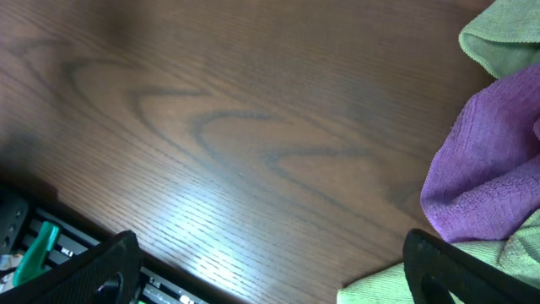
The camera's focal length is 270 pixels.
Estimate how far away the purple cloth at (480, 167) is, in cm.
24.8
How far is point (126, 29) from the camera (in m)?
0.360
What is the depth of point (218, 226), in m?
0.310
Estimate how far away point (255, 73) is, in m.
0.321
